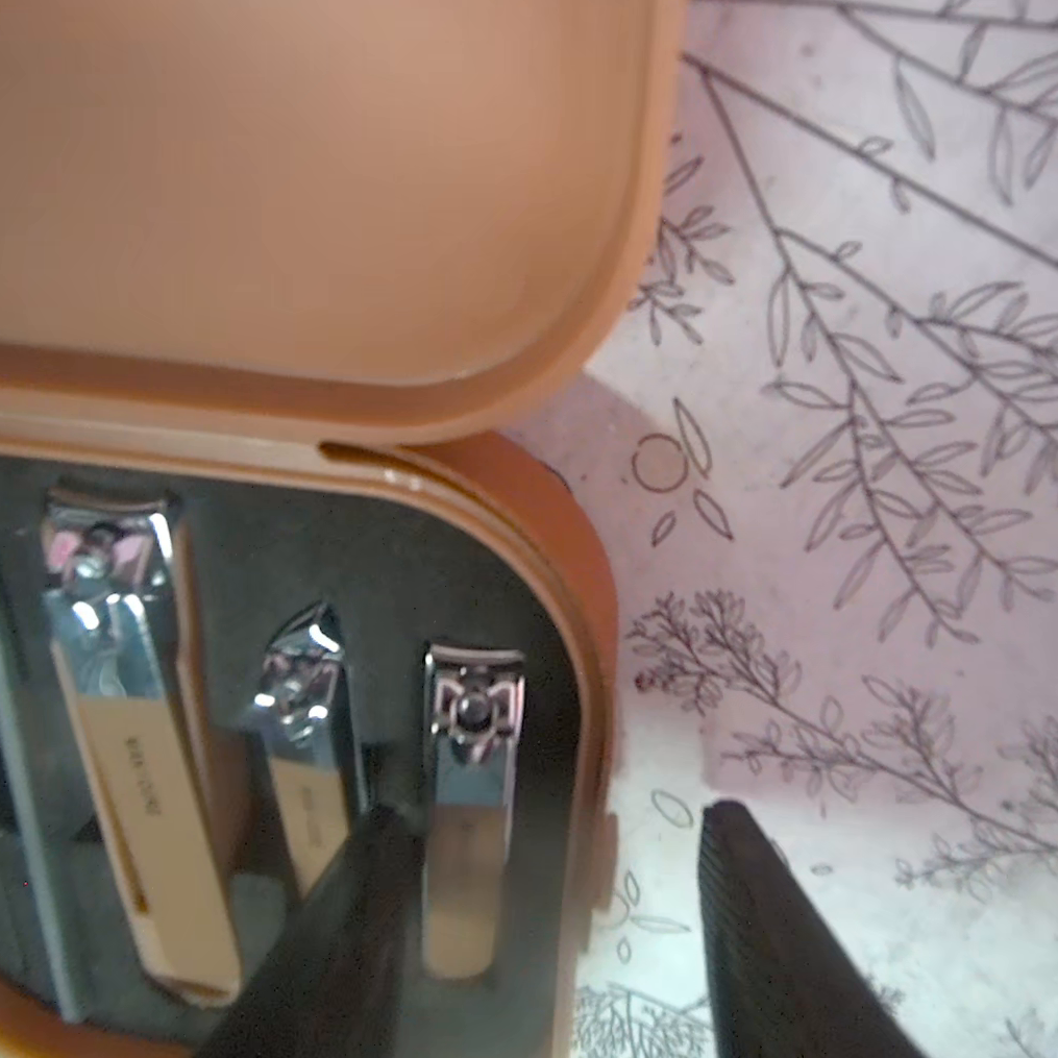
[request] To pick up the smallest clipper at (x=470, y=784), how wide is it across?
[reply] 0.011 meters
[request] What's the range from the camera to the grey file at (x=15, y=760)?
[reply] 0.101 meters
[request] What's the z-distance of the smallest clipper at (x=470, y=784) from the camera?
[reply] 0.094 meters
